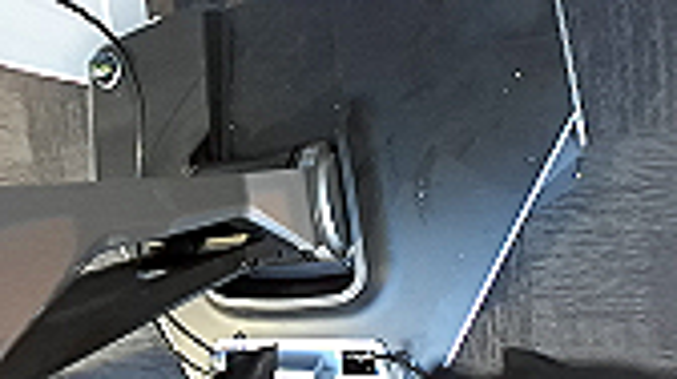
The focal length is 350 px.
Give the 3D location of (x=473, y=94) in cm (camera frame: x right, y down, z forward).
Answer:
(15.4, -10.4, 37.4)

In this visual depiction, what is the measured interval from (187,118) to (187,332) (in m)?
0.300

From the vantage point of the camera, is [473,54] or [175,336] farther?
[175,336]

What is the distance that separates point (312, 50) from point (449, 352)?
408 millimetres

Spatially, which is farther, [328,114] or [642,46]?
[642,46]

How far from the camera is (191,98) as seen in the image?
50.0 cm

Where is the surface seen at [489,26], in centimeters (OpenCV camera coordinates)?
(17.0, -17.6, 37.1)

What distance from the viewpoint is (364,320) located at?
16.00 inches

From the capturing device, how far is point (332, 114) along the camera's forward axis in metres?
0.454

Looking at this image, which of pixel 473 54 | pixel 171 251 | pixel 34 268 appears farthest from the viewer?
pixel 473 54

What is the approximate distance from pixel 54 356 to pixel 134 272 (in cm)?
12.5

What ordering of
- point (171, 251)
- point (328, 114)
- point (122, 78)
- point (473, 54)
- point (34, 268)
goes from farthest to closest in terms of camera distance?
1. point (122, 78)
2. point (328, 114)
3. point (473, 54)
4. point (171, 251)
5. point (34, 268)

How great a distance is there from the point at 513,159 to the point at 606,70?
14.66 inches

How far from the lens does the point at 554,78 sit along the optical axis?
13.80 inches

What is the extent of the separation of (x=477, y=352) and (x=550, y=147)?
48.0 cm

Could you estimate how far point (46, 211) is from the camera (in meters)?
0.133

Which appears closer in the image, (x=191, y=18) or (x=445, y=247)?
(x=445, y=247)

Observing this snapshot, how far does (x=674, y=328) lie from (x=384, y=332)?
53.2cm

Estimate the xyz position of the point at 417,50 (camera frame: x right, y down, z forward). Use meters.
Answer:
(0.099, -0.161, 0.396)

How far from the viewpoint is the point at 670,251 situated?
0.563 meters

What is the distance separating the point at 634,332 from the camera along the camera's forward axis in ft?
1.922

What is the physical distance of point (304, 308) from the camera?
0.428m

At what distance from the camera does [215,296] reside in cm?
44.5
